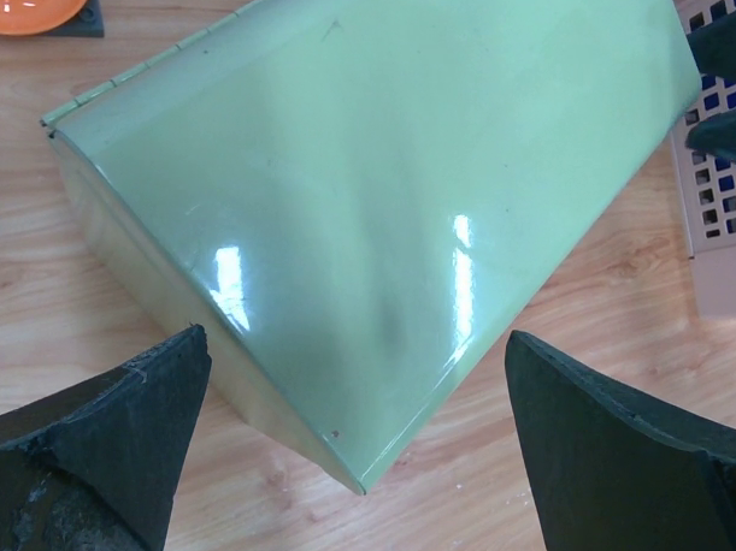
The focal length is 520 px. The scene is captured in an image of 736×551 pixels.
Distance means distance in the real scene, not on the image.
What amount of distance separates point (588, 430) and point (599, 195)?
15.4 cm

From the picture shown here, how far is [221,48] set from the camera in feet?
0.49

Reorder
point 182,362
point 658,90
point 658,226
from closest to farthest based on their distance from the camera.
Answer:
point 182,362 → point 658,90 → point 658,226

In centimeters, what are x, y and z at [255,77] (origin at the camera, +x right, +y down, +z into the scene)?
(-3.3, -5.8, 15.1)

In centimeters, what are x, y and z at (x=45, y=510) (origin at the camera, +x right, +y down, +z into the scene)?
(-4.5, 3.3, 7.0)

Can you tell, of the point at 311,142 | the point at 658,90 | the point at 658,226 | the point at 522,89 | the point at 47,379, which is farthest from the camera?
the point at 658,226

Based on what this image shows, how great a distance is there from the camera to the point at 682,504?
0.229 feet

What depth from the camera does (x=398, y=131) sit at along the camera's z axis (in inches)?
6.72

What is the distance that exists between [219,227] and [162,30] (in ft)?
0.88

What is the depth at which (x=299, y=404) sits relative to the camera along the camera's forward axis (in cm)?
14.9

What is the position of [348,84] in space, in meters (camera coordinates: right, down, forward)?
(-0.006, -0.060, 0.164)

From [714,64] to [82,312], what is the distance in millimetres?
406

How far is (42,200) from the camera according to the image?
0.30 m

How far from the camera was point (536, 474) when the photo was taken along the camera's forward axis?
0.409 feet

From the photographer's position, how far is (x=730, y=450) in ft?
0.23

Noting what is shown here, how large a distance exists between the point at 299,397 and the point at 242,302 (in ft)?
0.10

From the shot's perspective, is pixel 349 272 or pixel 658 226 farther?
pixel 658 226

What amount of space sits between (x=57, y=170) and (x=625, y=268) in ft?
1.55

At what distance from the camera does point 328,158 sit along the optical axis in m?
0.16

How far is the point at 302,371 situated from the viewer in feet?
0.49

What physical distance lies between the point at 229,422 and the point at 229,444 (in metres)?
0.01

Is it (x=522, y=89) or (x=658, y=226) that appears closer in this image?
(x=522, y=89)

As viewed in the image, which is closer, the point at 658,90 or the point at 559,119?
the point at 559,119
